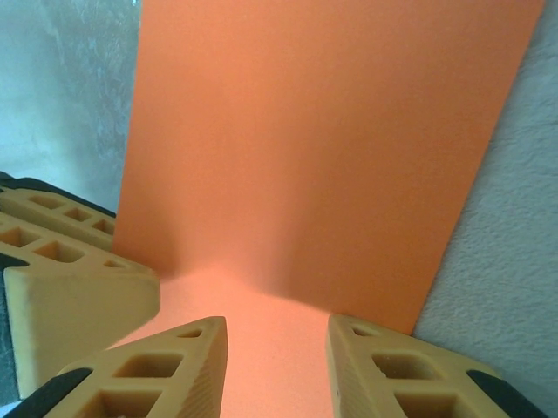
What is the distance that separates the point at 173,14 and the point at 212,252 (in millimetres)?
71

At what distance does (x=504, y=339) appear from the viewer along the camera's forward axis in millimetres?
64

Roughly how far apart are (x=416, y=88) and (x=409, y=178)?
0.67 inches

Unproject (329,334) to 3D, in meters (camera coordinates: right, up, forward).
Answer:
(0.014, -0.035, 0.092)

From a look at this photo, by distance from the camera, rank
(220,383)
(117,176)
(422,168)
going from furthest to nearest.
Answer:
(117,176), (220,383), (422,168)

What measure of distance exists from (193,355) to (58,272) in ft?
0.15

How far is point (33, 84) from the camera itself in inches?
7.28

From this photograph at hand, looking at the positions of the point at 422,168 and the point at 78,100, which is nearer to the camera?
the point at 422,168

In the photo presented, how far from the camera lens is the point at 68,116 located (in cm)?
16.7

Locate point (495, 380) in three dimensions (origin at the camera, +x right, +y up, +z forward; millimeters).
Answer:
(39, -31, 60)

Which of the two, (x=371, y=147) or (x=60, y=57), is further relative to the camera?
(x=60, y=57)

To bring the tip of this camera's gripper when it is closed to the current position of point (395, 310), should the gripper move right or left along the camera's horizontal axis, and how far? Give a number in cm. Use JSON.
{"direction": "right", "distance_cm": 2.6}

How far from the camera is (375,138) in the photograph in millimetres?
69

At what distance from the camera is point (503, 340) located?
2.54 inches

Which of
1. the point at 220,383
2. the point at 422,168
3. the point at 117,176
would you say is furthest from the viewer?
the point at 117,176

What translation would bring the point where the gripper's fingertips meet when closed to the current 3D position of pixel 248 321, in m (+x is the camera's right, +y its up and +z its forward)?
(-0.010, -0.004, 0.020)

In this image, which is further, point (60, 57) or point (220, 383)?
point (60, 57)

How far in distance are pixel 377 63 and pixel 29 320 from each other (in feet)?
0.32

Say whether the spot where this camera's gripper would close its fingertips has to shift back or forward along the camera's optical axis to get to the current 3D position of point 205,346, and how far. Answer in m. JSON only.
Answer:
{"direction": "back", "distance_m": 0.020}

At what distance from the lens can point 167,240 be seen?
0.12 m

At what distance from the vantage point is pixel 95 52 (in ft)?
0.43

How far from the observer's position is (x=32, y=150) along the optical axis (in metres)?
0.22

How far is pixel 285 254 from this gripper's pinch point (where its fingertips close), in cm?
2.1

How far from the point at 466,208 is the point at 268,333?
7.3 cm

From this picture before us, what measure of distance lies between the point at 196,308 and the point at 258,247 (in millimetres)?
42

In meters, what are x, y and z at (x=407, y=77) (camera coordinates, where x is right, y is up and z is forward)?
(0.024, 0.023, 0.062)

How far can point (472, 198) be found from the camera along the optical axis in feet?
0.20
